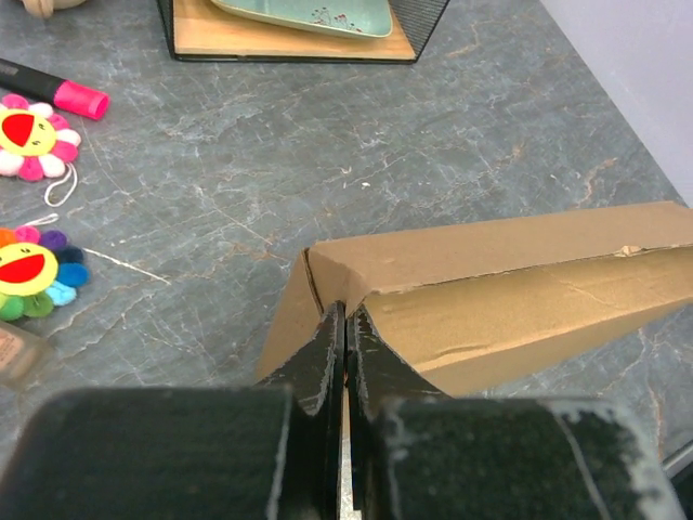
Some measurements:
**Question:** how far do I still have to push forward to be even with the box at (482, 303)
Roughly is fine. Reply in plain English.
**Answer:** The box at (482, 303) is 1 inch ahead.

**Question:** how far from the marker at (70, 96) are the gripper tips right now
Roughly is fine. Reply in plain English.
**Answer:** approx 14 inches

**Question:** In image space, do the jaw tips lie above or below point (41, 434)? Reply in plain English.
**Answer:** In the photo, the jaw tips are above point (41, 434).

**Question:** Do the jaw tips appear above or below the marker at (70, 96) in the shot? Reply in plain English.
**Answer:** The jaw tips appear below the marker at (70, 96) in the shot.

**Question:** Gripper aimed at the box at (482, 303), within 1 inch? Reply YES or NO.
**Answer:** NO.

